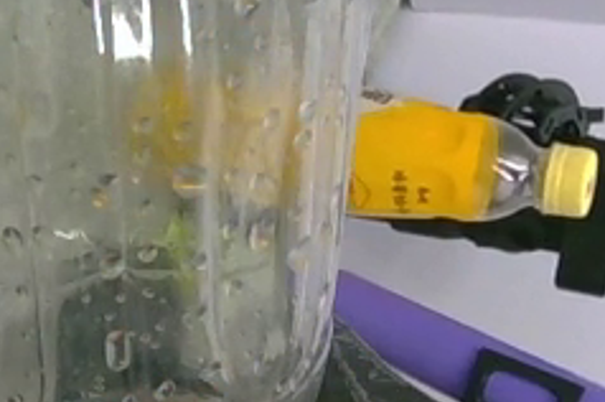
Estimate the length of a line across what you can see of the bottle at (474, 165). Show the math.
Actual span ~ 4.6 cm
Edge pixels: (468, 219), (480, 115)
Span in pixels = sqrt((480 - 468)**2 + (219 - 115)**2) = 105 px
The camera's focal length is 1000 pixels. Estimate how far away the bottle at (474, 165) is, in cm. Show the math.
Depth = focal length * actual span / span in pixels = 1000 * 4.6 / 105 = 43.8 cm
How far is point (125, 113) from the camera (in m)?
0.097
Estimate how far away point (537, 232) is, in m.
0.506
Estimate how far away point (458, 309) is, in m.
0.728
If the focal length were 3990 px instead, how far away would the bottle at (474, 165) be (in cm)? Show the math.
Depth = focal length * actual span / span in pixels = 3990 * 4.6 / 105 = 174.8 cm
